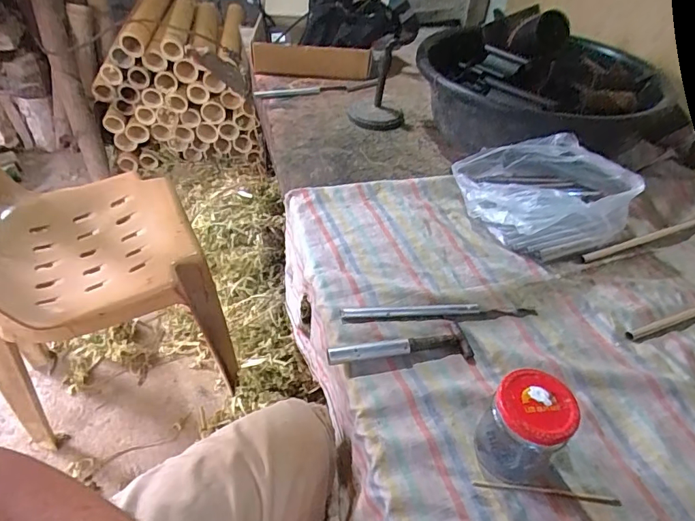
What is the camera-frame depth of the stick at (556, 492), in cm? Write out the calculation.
Edge pixels: (471, 481), (621, 502)
True span across the line of sight ≈ 13.6 cm
Span in pixels = √((621 - 471)² + (502 - 481)²) = 151 px
Focal length ≈ 460 px
Depth = focal length · true span / span in pixels = 460 · 13.6 / 151 = 41.4 cm
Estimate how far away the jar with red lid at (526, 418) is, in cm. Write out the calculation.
Edge pixels: (554, 376), (498, 480)
True span across the line of sight ≈ 10.4 cm
Span in pixels = √((554 - 498)² + (480 - 376)²) = 118 px
Depth = focal length · true span / span in pixels = 460 · 10.4 / 118 = 40.5 cm
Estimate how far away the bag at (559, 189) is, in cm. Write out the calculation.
Edge pixels: (469, 215), (642, 177)
True span across the line of sight ≈ 26.0 cm
Span in pixels = √((642 - 469)² + (215 - 177)²) = 177 px
Depth = focal length · true span / span in pixels = 460 · 26.0 / 177 = 67.6 cm
